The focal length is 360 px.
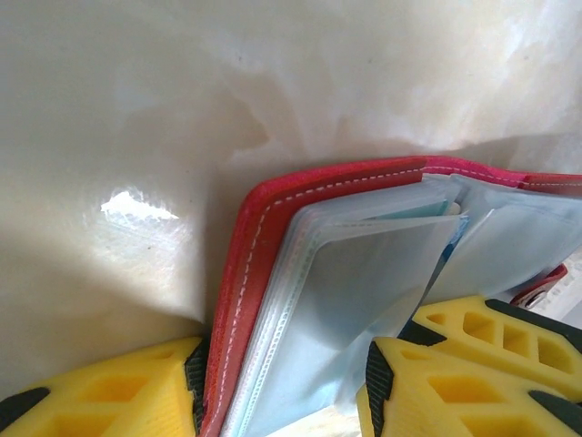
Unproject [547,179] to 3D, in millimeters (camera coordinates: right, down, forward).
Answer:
(100, -16, 135)

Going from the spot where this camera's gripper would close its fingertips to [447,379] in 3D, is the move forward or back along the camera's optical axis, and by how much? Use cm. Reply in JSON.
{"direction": "back", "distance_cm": 2.4}

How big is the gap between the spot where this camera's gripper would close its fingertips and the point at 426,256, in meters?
0.045

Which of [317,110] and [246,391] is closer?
[317,110]

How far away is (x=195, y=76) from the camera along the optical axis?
0.052m

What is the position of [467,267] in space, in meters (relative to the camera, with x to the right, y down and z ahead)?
(0.060, 0.015, 0.117)

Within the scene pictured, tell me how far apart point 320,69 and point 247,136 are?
17mm

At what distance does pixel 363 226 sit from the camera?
7.4 cm

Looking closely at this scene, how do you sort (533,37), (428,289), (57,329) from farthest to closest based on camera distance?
(428,289) → (533,37) → (57,329)

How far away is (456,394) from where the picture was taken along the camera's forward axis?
0.233 ft

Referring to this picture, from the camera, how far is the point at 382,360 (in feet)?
0.263

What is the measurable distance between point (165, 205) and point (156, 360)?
3.5 centimetres

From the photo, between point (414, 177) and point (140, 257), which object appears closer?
point (140, 257)

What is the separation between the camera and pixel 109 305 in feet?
0.224

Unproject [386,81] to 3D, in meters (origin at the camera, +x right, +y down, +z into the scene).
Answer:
(0.021, -0.028, 0.072)

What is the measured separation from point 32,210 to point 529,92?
12.7cm

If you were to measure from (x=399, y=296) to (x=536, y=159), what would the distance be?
0.284 feet

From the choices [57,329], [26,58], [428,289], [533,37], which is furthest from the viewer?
[428,289]

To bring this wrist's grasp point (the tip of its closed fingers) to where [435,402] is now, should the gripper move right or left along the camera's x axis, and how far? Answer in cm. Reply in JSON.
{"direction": "right", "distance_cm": 2.4}

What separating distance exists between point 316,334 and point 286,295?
2.1 centimetres

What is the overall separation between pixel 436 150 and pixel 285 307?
0.059 metres

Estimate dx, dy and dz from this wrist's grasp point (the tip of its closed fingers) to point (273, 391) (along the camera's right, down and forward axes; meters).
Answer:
(-0.004, 0.013, 0.004)

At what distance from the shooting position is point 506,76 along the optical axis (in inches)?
3.67

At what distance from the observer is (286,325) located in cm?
8.1

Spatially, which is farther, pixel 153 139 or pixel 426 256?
pixel 426 256

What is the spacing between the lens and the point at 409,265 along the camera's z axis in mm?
92

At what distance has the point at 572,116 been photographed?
0.131 metres
